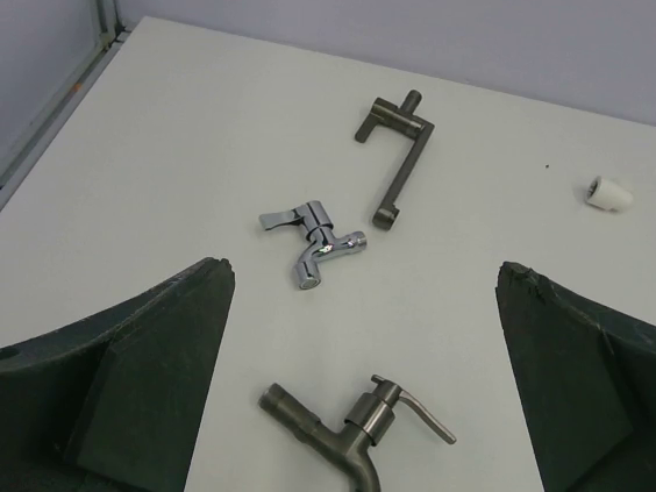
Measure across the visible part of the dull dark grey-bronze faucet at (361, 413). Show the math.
Actual size: about 6.9 cm
Endpoints: (324, 456), (391, 381)
Apparent size = sqrt((391 - 324)^2 + (456 - 381)^2) = 101 px
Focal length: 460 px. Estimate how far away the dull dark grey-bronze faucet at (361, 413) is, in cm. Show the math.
Distance = focal length * actual size / apparent size = 460 * 6.9 / 101 = 31.4 cm
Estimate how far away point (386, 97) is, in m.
0.644
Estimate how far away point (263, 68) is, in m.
0.619
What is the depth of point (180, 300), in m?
0.112
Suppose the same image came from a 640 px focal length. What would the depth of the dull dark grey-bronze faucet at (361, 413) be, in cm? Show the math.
Distance = focal length * actual size / apparent size = 640 * 6.9 / 101 = 43.7 cm
